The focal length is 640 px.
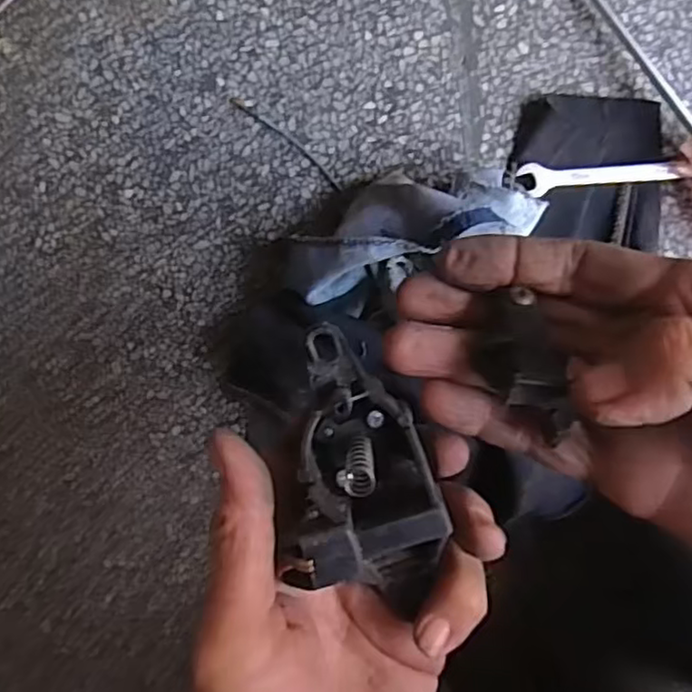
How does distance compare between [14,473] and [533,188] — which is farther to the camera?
[14,473]

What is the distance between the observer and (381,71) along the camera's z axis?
35.8 centimetres

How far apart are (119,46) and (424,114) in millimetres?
188

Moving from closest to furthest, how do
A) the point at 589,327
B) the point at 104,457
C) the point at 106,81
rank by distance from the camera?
the point at 589,327, the point at 106,81, the point at 104,457

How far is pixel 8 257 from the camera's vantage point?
386 mm

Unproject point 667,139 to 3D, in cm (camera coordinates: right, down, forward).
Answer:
(18.6, -12.1, 36.8)

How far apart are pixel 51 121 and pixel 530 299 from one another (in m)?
0.31

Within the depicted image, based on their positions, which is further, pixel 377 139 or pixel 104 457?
pixel 104 457

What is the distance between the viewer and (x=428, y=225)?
32.7 cm

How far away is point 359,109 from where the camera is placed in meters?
0.36

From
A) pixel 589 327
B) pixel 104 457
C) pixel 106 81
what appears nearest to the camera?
pixel 589 327

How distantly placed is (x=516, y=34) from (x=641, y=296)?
23.1 cm

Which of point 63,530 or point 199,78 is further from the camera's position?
point 63,530

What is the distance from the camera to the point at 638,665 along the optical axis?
469 mm

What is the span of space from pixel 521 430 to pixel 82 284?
0.968 feet

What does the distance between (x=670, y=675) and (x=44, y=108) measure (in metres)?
0.54

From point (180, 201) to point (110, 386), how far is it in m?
0.13

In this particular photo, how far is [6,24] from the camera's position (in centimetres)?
34.8

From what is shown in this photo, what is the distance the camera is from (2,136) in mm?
367

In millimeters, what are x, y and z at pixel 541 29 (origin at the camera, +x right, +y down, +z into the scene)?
(113, -183, 353)

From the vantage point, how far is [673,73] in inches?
14.18

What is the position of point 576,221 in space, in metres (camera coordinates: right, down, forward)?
(0.133, -0.074, 0.372)

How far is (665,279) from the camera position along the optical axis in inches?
7.45
